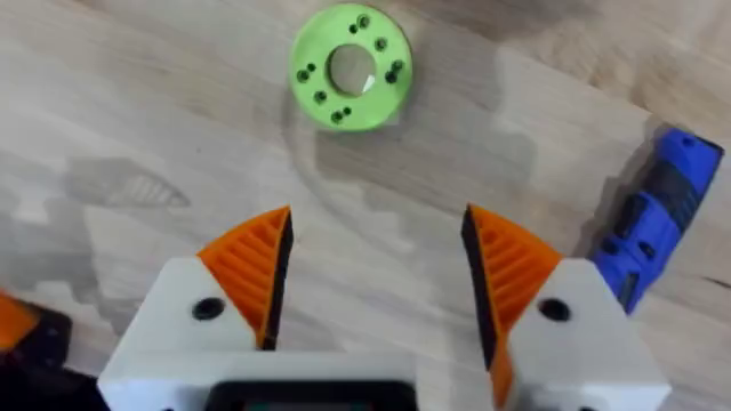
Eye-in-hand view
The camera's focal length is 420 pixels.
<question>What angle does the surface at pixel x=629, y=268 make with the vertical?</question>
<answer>74°</answer>
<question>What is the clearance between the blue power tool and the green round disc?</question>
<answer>189 mm</answer>
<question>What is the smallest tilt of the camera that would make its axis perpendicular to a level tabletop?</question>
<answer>23°</answer>
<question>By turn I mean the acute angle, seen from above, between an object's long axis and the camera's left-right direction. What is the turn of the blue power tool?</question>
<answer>71°</answer>
